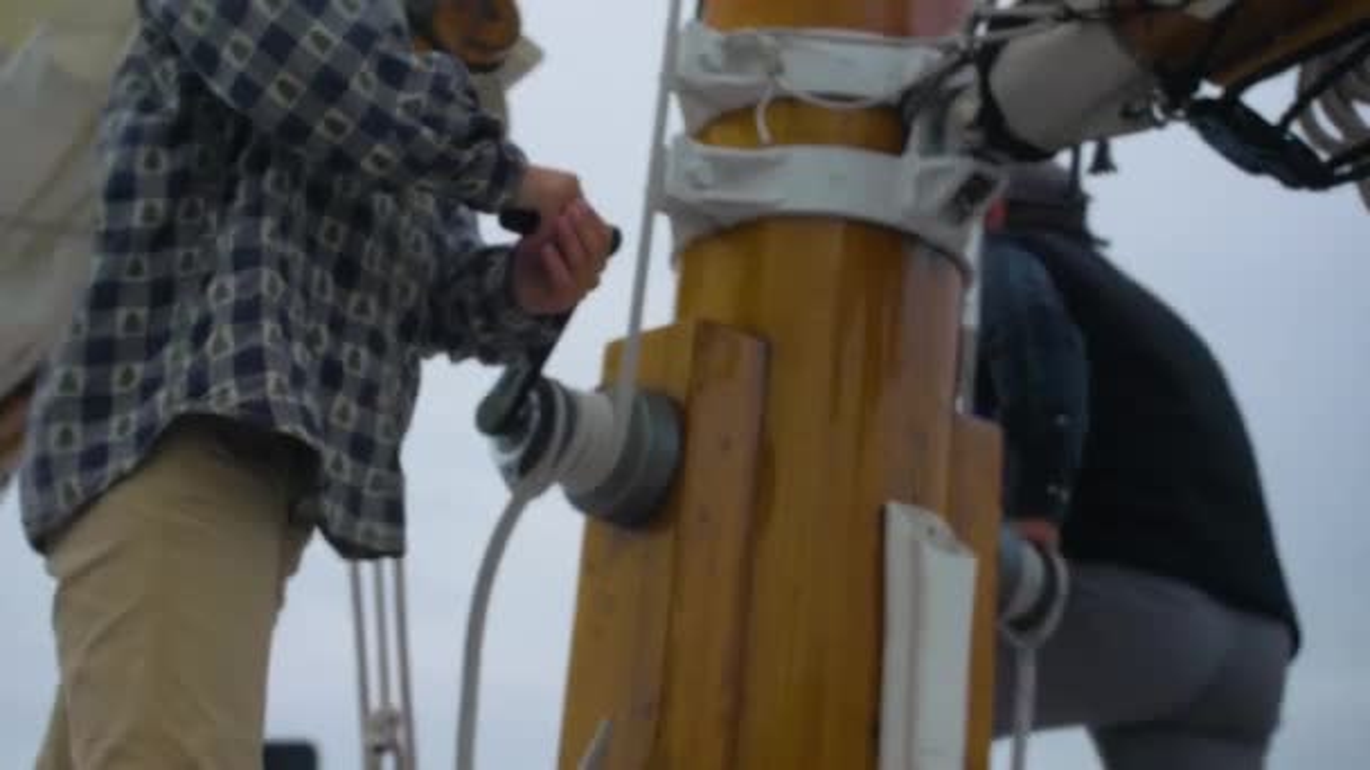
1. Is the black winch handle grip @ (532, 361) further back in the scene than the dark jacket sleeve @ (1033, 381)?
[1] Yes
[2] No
2
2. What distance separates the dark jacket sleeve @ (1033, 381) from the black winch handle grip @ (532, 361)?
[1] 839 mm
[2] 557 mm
1
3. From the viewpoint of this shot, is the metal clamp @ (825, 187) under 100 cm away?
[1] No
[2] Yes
1
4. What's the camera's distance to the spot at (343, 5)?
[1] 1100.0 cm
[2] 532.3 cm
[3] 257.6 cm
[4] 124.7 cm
3
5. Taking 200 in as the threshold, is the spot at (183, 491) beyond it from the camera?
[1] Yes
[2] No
2
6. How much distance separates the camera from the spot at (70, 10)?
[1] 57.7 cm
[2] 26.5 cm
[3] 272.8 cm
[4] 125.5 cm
3
